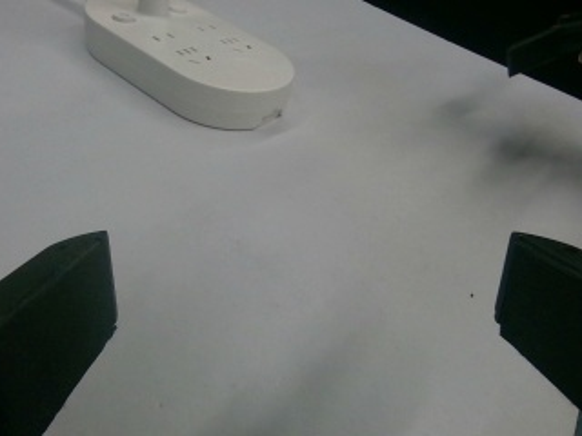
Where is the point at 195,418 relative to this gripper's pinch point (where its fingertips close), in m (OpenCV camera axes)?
(-0.038, 0.065, 0.026)

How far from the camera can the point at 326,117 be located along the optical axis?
318mm

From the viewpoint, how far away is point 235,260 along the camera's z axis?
194mm

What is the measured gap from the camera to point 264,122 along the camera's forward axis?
278 millimetres

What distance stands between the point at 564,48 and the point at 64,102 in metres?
0.371

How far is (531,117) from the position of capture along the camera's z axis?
429mm

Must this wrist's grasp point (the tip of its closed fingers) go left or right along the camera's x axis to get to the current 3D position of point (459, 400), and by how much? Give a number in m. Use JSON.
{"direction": "right", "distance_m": 0.069}

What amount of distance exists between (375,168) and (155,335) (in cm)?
19.1

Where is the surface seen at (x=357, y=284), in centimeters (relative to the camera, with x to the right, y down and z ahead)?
(3.4, 3.4, 20.4)

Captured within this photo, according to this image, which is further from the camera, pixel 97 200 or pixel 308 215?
pixel 308 215

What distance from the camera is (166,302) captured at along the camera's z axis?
0.168 meters

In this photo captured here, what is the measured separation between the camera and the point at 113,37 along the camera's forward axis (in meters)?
0.264

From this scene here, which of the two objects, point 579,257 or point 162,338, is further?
point 162,338

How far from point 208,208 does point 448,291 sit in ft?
0.451

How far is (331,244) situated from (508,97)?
35.5 cm

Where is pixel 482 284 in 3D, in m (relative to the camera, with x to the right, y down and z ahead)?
(0.108, 0.038, 0.229)

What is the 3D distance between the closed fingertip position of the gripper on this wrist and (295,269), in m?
0.088

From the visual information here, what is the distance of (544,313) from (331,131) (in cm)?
24.2

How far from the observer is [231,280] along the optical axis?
0.185 metres

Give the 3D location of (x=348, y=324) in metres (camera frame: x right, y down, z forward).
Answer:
(0.026, 0.050, 0.186)

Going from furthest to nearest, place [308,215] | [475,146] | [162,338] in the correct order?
[475,146] → [308,215] → [162,338]

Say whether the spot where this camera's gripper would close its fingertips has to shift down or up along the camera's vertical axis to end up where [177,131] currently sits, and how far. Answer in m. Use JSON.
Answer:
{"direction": "up", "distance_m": 0.064}

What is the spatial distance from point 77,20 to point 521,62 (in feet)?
1.206

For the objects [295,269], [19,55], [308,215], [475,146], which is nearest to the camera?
[295,269]

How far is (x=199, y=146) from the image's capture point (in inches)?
9.79

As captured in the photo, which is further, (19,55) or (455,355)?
(19,55)

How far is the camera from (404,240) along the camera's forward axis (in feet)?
0.779
